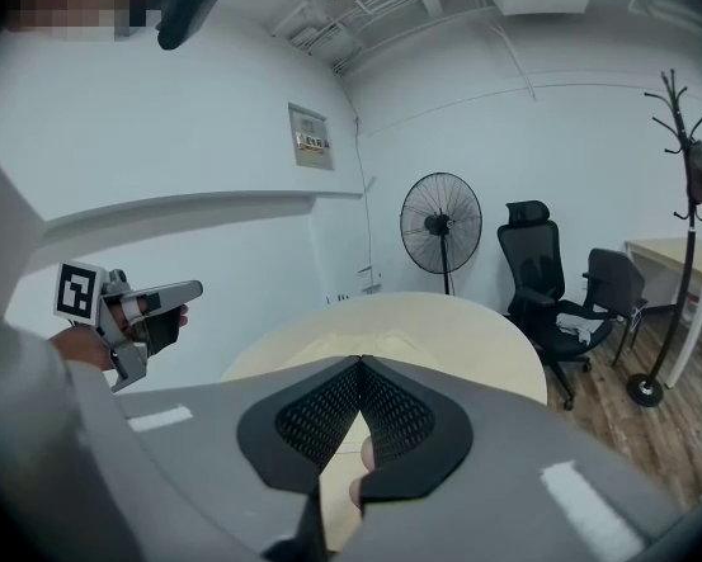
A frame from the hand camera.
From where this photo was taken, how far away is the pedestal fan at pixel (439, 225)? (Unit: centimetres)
128.5 centimetres
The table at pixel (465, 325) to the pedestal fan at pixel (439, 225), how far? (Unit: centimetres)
95.2 centimetres
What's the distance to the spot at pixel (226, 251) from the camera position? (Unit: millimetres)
996 millimetres
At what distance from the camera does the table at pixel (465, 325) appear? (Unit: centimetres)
56.9 centimetres
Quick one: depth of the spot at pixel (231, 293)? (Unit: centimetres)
102.9 centimetres
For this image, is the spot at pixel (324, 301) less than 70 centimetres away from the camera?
no
